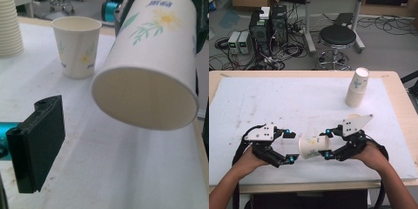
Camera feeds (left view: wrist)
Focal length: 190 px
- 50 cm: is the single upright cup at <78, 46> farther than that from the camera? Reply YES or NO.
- NO
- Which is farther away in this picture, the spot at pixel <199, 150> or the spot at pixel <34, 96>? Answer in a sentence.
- Looking at the spot at pixel <199, 150> and the spot at pixel <34, 96>, the one further back is the spot at pixel <34, 96>.
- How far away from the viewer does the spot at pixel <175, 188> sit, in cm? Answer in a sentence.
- The photo places the spot at pixel <175, 188> at a depth of 17.5 cm.
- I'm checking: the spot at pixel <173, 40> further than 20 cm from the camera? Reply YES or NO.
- NO
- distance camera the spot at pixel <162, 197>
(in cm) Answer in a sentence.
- The photo places the spot at pixel <162, 197> at a depth of 16.7 cm.
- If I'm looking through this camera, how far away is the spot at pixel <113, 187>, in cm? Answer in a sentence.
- Along the camera's viewing axis, the spot at pixel <113, 187> is 17.4 cm out.
